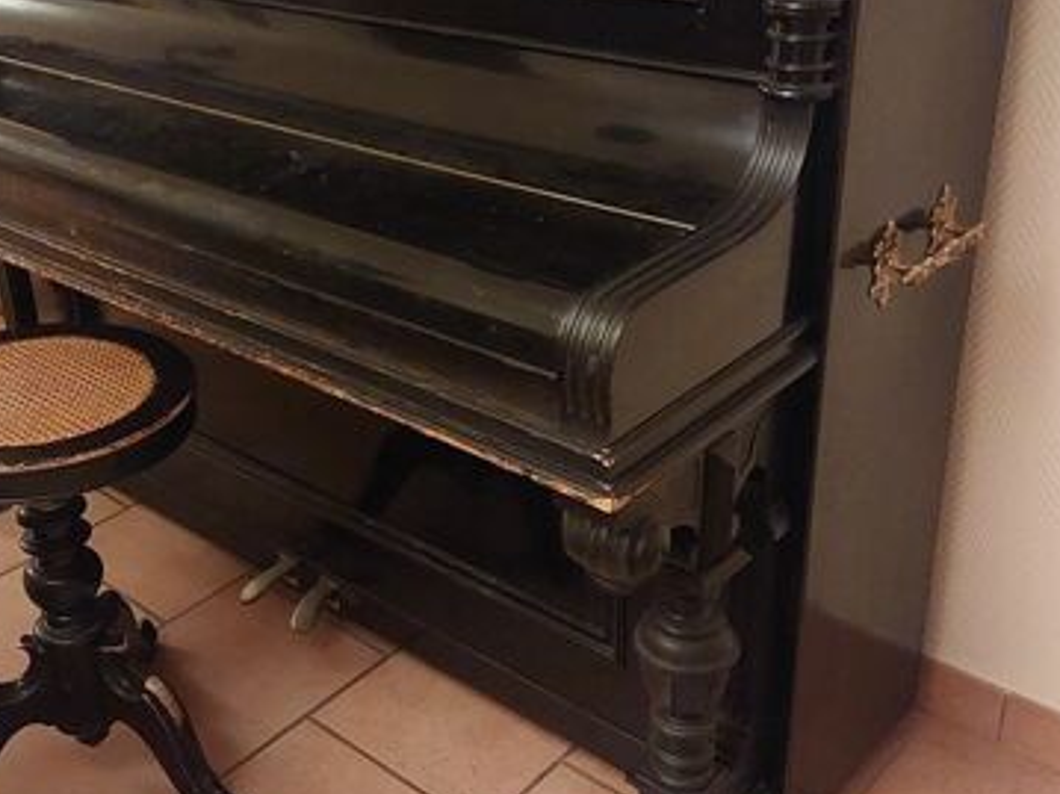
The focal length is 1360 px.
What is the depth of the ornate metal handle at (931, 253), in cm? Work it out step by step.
Edge pixels: (869, 296), (984, 225)
Real span ~ 12.8 cm
Span in pixels = sqrt((984 - 869)**2 + (296 - 225)**2) = 135 px
Depth = focal length * real span / span in pixels = 1360 * 12.8 / 135 = 128.9 cm
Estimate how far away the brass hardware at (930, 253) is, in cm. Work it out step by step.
Edge pixels: (868, 293), (984, 224)
Real span ~ 12.8 cm
Span in pixels = sqrt((984 - 868)**2 + (293 - 224)**2) = 135 px
Depth = focal length * real span / span in pixels = 1360 * 12.8 / 135 = 128.9 cm
